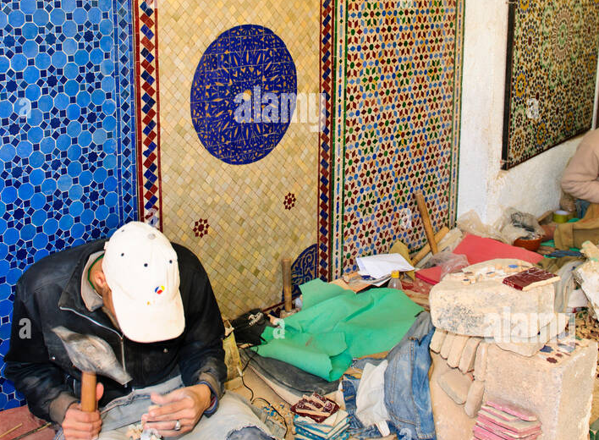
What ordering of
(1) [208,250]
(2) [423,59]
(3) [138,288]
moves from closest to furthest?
(3) [138,288], (1) [208,250], (2) [423,59]

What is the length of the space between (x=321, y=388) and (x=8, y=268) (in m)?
1.48

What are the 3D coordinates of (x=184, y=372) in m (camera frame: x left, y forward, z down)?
(0.44, 2.94, 0.57)

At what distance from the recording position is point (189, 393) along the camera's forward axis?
274 centimetres

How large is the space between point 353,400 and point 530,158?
3.16 meters

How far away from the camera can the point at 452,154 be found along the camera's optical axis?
5.26 meters

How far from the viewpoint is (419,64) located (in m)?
4.74

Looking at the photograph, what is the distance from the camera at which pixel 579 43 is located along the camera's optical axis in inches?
250

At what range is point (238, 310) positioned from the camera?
381 cm

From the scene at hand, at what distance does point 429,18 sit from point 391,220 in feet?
4.26

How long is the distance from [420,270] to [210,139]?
1.82 m

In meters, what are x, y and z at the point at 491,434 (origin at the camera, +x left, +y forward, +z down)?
(-0.69, 2.87, 0.77)

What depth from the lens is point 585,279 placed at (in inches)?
150

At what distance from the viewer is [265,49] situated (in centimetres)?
362

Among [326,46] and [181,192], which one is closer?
[181,192]

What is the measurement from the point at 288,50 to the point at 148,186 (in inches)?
41.6

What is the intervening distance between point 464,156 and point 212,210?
2.48 meters

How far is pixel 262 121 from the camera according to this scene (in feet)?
12.1

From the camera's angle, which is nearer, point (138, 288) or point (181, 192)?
point (138, 288)

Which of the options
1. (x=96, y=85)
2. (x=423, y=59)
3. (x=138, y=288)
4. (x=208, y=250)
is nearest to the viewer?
(x=138, y=288)

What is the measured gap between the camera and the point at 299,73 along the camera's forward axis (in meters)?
3.85

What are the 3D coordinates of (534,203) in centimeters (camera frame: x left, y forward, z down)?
(-187, 615, -14)

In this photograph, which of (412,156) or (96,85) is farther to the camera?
(412,156)
